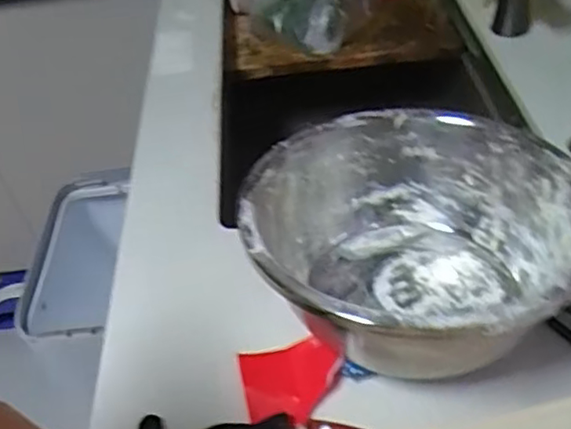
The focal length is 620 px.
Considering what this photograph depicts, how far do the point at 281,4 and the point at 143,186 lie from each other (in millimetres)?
419

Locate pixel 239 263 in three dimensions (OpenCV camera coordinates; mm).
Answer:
(-44, 47, 592)

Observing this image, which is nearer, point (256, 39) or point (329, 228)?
point (329, 228)

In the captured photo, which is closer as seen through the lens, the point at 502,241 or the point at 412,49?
the point at 502,241

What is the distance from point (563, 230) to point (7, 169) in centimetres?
142.3

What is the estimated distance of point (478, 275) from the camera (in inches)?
20.31

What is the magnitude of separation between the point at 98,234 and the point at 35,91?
652 millimetres

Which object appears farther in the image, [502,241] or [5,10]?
[5,10]

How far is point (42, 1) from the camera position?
112.1cm

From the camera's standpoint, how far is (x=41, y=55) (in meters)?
1.23

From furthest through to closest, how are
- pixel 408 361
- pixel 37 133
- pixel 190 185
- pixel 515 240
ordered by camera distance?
pixel 37 133 > pixel 190 185 > pixel 515 240 > pixel 408 361

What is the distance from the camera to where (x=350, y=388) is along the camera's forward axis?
1.528 ft

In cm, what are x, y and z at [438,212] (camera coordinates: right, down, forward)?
(14.1, -0.2, 56.9)

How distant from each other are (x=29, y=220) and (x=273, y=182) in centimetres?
139.3

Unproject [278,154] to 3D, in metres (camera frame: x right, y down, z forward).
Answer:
(-0.006, -0.050, 0.515)

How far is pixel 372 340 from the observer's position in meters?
0.40

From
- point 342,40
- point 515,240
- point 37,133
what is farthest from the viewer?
point 37,133

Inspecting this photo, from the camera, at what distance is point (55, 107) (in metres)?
1.37

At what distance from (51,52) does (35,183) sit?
0.48 meters

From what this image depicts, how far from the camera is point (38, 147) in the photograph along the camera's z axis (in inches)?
58.54

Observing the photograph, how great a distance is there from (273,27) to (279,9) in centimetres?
2.8

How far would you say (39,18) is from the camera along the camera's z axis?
1.15 meters

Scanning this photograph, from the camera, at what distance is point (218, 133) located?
2.355 feet
